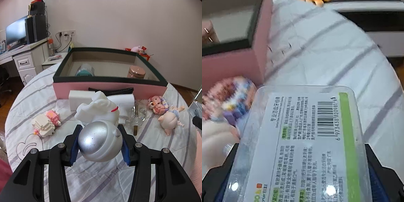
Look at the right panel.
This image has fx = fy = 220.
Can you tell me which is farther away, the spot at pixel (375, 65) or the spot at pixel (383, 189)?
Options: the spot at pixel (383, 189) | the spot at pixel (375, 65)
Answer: the spot at pixel (375, 65)
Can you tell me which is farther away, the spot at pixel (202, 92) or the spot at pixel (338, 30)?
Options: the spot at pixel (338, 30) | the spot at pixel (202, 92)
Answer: the spot at pixel (338, 30)
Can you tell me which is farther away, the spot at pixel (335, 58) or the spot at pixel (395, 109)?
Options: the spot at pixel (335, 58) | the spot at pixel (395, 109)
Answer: the spot at pixel (335, 58)
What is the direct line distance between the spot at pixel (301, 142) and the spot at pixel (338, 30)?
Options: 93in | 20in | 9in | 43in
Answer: 9in
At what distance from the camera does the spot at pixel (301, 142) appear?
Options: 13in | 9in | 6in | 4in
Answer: 4in
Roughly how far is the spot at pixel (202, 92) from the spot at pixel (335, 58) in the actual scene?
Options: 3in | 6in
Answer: 6in
